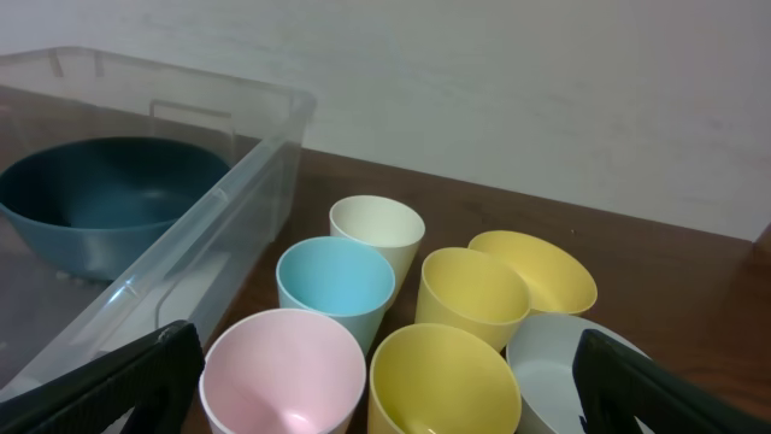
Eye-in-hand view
To reach the yellow bowl located at x=472, y=294, which way would the pink cup located at x=282, y=380 need to slide across the image, right or left?
right
Across the image, toward the pink cup located at x=282, y=380, which way does the yellow cup located at x=442, y=381 need to go? Left or right?
left
In the image, going from the yellow cup located at x=442, y=381 to the yellow bowl located at x=472, y=294, is the direction up or down?
up
Tell me if the yellow bowl located at x=472, y=294 is up or down from the pink cup located at x=282, y=380 in this photo.
up
fingertips past the yellow cup located at x=442, y=381 after moving the gripper 4.6 centimetres forward? Yes or no?
no
